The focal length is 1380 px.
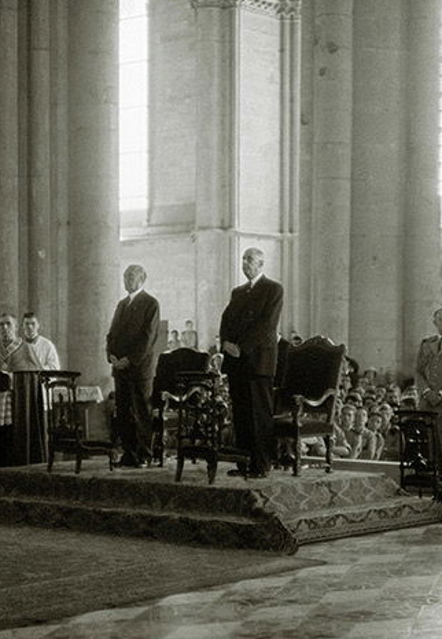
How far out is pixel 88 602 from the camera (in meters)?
7.01

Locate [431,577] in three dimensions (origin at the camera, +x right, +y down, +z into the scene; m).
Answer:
(1.20, 1.47, 7.88)

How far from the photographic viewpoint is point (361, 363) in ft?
53.5

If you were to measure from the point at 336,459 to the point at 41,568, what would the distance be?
5230 mm

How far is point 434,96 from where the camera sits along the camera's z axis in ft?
53.5

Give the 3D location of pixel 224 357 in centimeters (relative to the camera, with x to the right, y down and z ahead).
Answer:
(3, 29, 1032)

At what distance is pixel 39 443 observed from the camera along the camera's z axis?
12220 millimetres

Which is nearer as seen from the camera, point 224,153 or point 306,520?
point 306,520

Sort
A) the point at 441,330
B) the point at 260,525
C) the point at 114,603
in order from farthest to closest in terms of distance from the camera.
the point at 441,330 → the point at 260,525 → the point at 114,603

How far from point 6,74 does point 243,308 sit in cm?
516

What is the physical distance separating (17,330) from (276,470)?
406 centimetres

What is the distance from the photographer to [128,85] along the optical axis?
27816 millimetres

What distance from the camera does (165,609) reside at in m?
6.92

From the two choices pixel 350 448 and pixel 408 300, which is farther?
pixel 408 300

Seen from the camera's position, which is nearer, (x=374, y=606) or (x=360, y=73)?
(x=374, y=606)

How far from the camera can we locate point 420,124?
1625 centimetres

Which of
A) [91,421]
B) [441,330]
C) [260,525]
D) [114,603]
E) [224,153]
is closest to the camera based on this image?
[114,603]

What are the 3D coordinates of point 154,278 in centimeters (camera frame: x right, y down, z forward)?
(-127, -79, 2641)

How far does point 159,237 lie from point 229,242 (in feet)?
6.75

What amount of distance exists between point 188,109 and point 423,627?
69.4 feet

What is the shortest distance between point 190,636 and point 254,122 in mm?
19735

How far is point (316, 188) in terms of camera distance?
1638cm

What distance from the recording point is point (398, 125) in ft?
53.5
